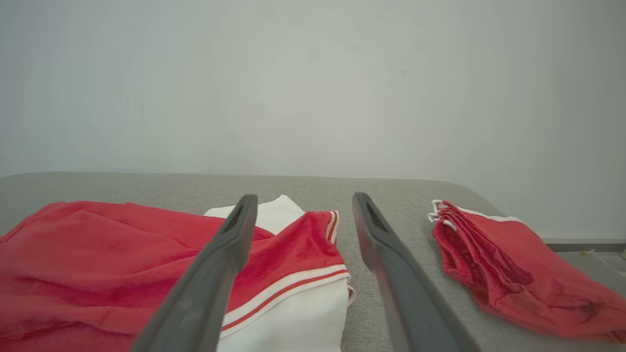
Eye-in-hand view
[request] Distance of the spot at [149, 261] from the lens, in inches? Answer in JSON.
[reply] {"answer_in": 8.8}
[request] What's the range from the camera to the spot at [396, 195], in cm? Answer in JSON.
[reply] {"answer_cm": 42.3}
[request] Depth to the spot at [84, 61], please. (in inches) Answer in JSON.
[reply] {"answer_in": 21.9}
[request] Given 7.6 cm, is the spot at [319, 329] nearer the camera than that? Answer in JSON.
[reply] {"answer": false}
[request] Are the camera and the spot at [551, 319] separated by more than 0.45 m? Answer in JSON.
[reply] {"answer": false}
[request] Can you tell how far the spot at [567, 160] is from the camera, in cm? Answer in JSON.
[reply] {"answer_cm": 64.9}
